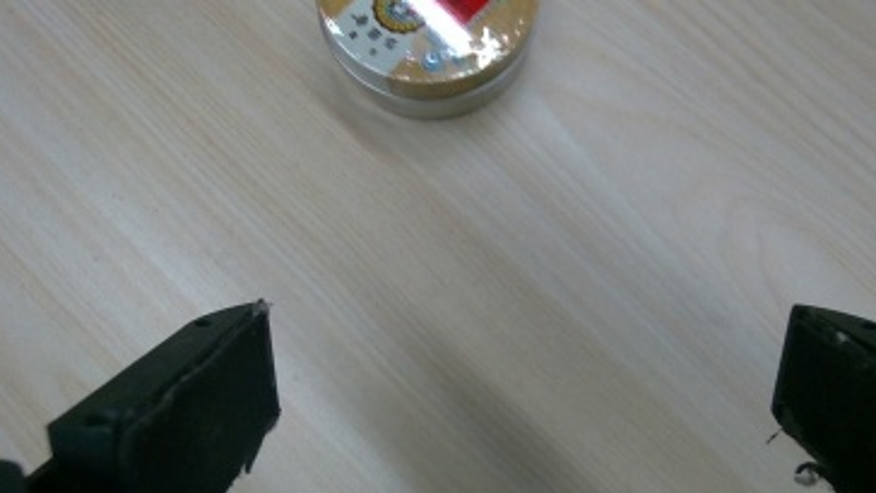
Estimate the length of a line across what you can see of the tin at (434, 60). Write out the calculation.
Real size ≈ 5.8 cm
Endpoints: (335, 60), (521, 60)
Size in pixels = 521 - 335 = 186 px
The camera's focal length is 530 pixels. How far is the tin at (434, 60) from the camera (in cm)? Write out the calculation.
Distance from the camera = focal length × real size / size in pixels = 530 × 5.8 / 186 = 16.5 cm
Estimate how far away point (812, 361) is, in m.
0.083
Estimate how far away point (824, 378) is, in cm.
8.1
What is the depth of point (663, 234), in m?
0.173
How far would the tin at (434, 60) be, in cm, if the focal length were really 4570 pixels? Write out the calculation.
Distance from the camera = focal length × real size / size in pixels = 4570 × 5.8 / 186 = 142.5 cm
